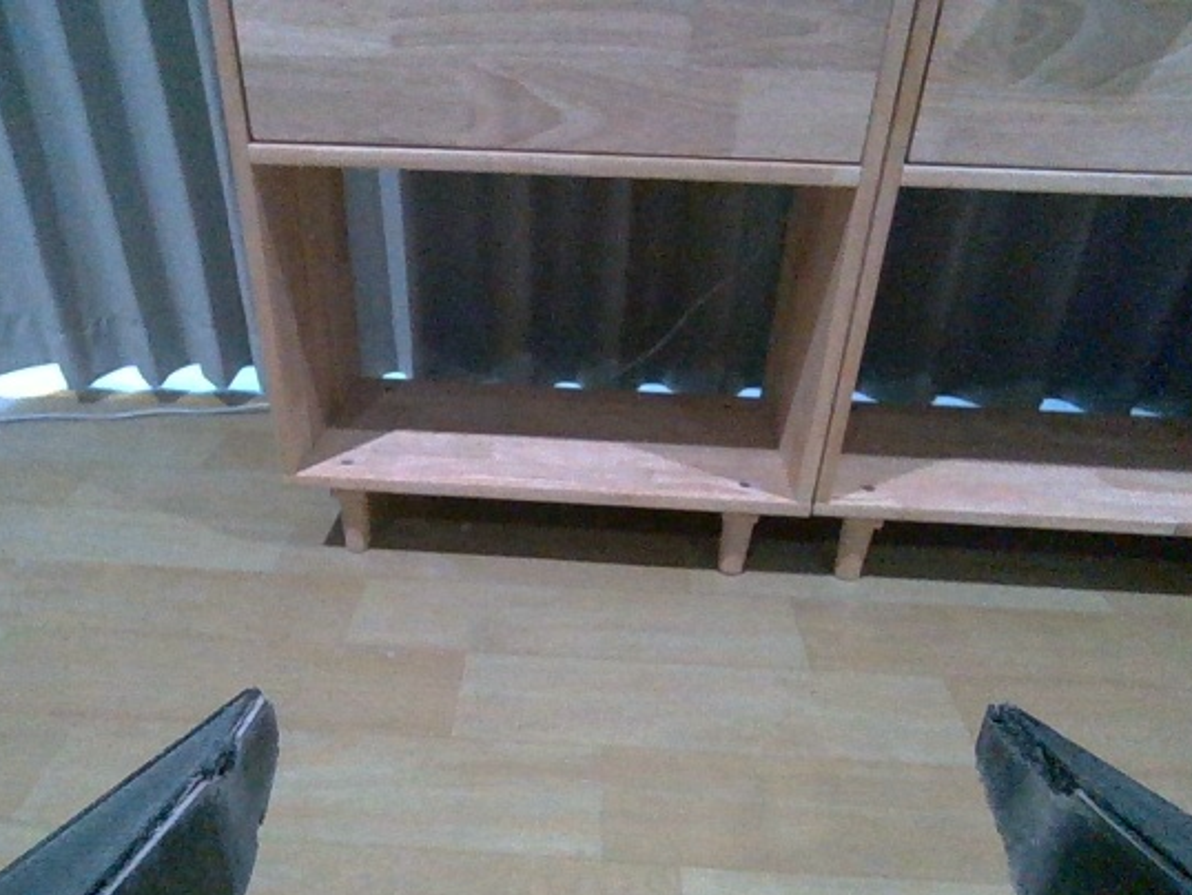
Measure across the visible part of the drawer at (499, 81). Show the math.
Actual size ~ 56.9 cm
Edge pixels: (244, 81), (874, 81)
Size in the image = 874 - 244 = 630 px
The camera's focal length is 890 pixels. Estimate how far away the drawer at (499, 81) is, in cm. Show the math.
Distance = focal length * actual size / size in the image = 890 * 56.9 / 630 = 80.4 cm
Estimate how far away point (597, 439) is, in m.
1.131
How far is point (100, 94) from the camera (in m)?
1.163
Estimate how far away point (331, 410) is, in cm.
113.9
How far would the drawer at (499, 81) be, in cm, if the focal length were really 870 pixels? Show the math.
Distance = focal length * actual size / size in the image = 870 * 56.9 / 630 = 78.6 cm
